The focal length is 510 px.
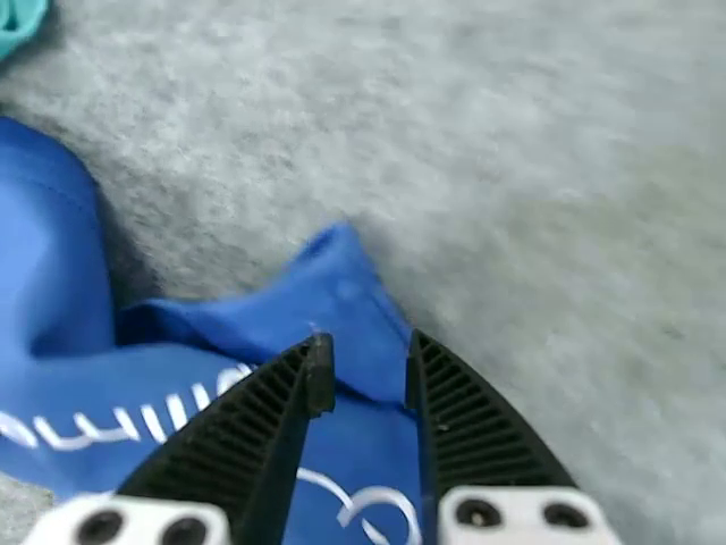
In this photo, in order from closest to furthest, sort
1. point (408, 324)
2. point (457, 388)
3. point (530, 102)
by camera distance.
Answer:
point (457, 388)
point (530, 102)
point (408, 324)

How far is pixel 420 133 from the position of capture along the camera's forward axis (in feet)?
0.428

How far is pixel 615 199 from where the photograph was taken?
5.36 inches

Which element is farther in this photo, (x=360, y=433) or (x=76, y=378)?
(x=360, y=433)

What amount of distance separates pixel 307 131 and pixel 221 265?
0.046 metres

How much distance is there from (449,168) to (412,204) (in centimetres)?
1.4

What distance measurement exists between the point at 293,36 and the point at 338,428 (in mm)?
101

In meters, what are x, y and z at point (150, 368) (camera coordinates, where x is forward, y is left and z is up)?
(0.124, 0.048, -0.024)

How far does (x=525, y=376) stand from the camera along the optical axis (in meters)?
0.161

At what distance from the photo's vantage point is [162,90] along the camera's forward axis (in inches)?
5.04

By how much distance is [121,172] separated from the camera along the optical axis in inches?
5.41

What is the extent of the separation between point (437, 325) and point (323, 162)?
0.193 ft

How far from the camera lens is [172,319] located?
0.471 ft

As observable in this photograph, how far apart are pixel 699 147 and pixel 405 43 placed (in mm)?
78

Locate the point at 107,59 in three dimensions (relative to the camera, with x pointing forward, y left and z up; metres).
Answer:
(0.126, 0.059, 0.051)

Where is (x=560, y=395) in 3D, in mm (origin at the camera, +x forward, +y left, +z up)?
(164, -67, -40)

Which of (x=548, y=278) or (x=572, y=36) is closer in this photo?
(x=572, y=36)

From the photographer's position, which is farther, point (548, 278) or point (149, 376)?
point (548, 278)

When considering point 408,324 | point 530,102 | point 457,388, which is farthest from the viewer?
point 408,324

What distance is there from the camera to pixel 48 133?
13.4cm

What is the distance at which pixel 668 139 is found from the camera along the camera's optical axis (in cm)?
12.9

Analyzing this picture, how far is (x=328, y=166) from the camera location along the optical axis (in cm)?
13.5

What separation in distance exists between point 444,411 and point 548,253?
66 mm
